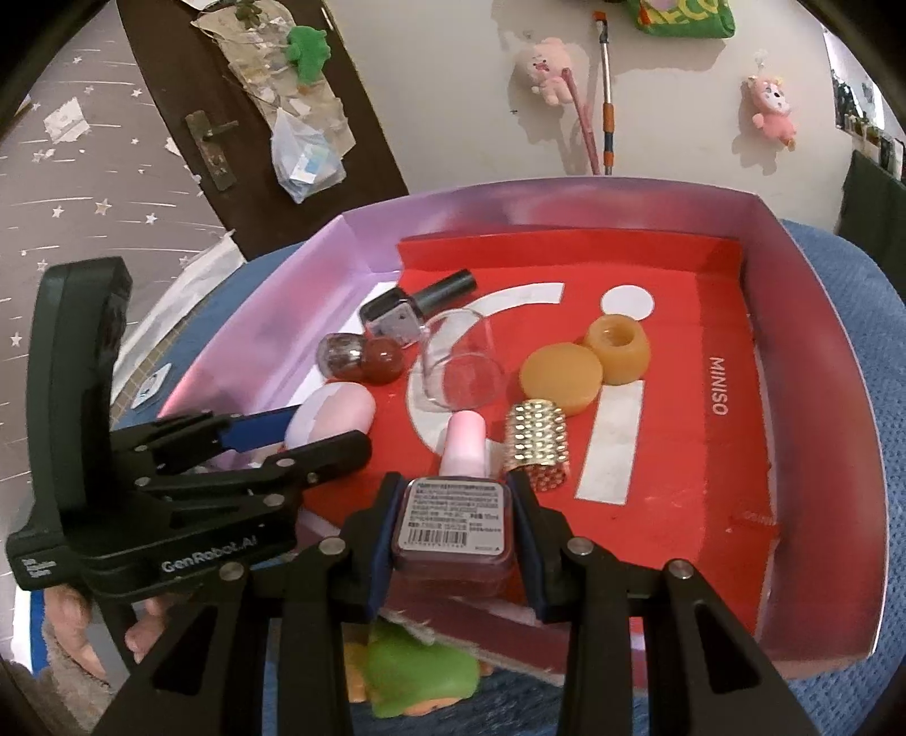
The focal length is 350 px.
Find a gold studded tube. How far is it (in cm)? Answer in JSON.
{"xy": [538, 449], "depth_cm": 12.7}
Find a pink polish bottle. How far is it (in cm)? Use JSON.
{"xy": [453, 520], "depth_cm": 9.6}
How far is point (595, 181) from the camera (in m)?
0.17
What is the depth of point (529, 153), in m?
1.02
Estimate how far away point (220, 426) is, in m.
0.15
